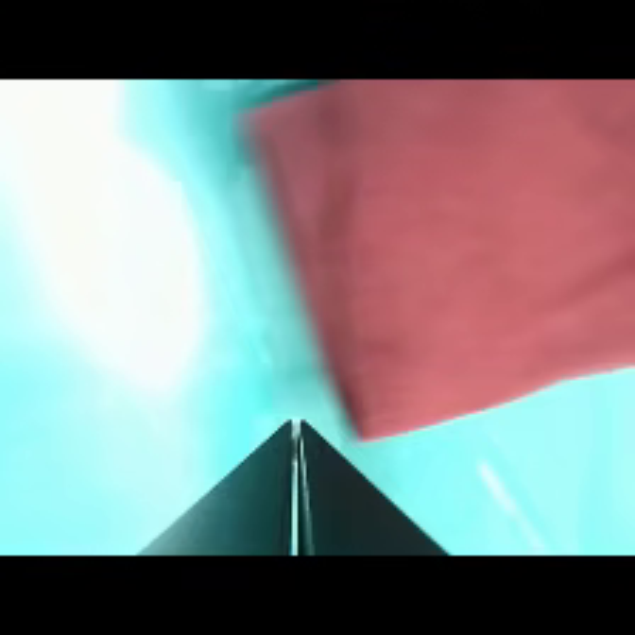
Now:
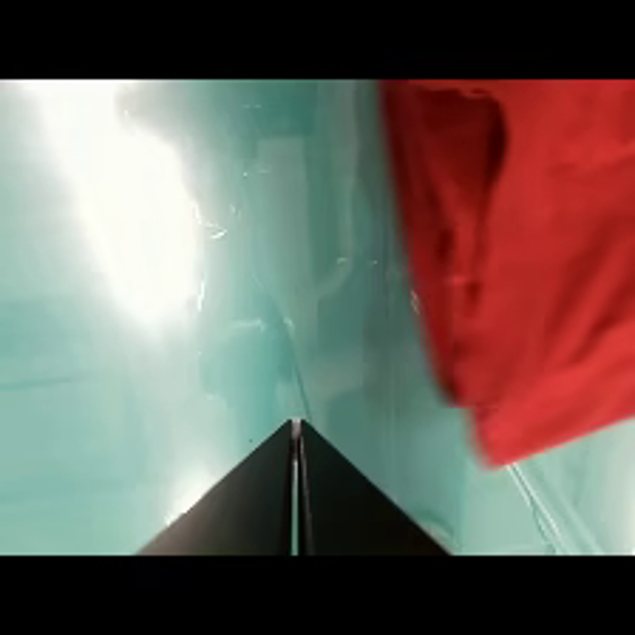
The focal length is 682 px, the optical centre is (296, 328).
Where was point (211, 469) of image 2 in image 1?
[114, 528]
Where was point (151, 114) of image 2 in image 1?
out of view
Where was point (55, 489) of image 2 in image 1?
out of view
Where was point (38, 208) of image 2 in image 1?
out of view
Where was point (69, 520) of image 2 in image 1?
out of view
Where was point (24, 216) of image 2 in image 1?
out of view
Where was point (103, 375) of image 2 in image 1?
out of view
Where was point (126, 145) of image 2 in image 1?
out of view
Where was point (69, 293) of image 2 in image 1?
out of view
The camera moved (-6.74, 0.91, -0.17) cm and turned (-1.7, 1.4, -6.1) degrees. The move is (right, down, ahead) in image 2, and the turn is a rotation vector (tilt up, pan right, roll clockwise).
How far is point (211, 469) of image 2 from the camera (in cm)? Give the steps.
In image 1: (114, 528)
Lens distortion: small
Corrected for the turn = (114, 528) rotated by (1.7, -1.4, 6.1) degrees = (78, 486)
Parallax in x = 78 − 211 = -133 px
Pixels from centre = 78 − 296 = -218 px
Depth = (focal length × move right − pixels from centre × move ahead) ÷ parallax = (682 × (-6.74) − (-218) × (-0.17)) ÷ (-133) = (-4596.68 − 37.06) ÷ (-133) = -4633.74 ÷ (-133) = 34.8 cm
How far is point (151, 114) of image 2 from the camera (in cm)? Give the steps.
In image 1: out of view, so can't triangulate
Depth ≈ 25.9 cm
